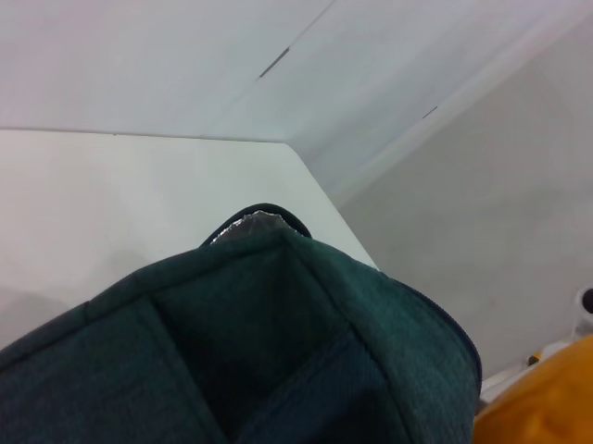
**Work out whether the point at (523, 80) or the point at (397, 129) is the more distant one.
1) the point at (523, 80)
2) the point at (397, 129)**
1) the point at (523, 80)

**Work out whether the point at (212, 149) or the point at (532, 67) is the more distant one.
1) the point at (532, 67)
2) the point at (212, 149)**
1) the point at (532, 67)

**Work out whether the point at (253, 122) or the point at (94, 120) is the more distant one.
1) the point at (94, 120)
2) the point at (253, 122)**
2) the point at (253, 122)

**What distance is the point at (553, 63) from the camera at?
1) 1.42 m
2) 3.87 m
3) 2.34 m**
1) 1.42 m

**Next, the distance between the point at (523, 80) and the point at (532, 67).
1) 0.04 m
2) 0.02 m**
1) 0.04 m

